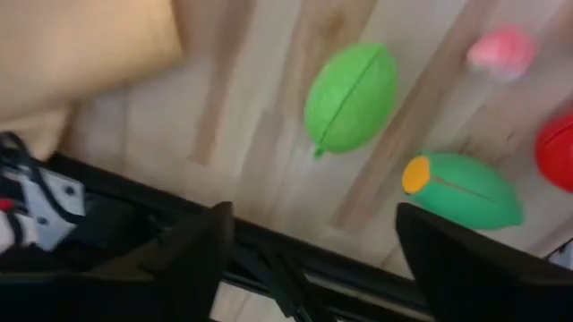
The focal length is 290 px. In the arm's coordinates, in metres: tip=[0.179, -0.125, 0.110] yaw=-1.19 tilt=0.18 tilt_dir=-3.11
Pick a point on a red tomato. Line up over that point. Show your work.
Red tomato: at (558, 153)
Spot straight below the gripper: (313, 121)
Offset right in the picture ≈ 0.162 m
Offset up in the picture ≈ -0.018 m
Picture right, in the arm's axes = (cos(yaw), sin(yaw)) = (cos(-1.19), sin(-1.19)) = (0.372, -0.928)
Picture up, in the arm's axes = (-sin(yaw), cos(yaw)) = (0.928, 0.372)
Move = offset right × picture right + offset up × picture up = 0.162 × (0.372, -0.928) + (-0.018) × (0.928, 0.372) = (0.044, -0.157) m
Target = tip + move = (0.179, -0.125) + (0.044, -0.157) = (0.223, -0.282) m
Length of the move = √(0.044² + (-0.157)²) = 0.163 m
Lined up to begin with (within 0.02 m)? 0.163 ≥ 0.02, so no
